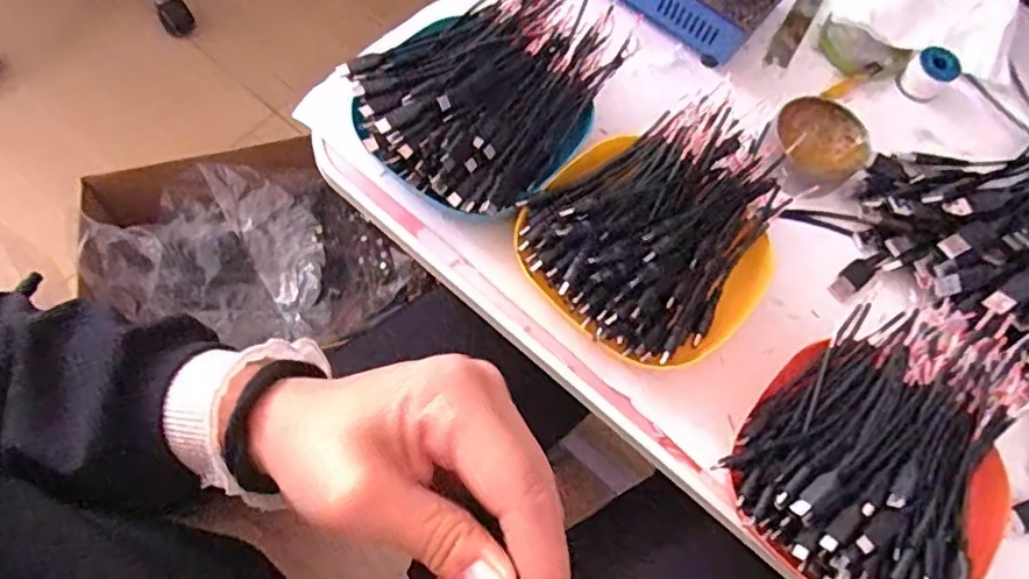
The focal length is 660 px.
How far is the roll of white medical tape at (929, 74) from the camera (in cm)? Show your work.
Edge pixels: (902, 94), (955, 54)
Actual size ~ 4.8 cm
Size in pixels = sqrt((955 - 902)**2 + (94 - 54)**2) = 66 px
Distance from the camera = focal length * actual size / size in pixels = 660 * 4.8 / 66 = 48.0 cm
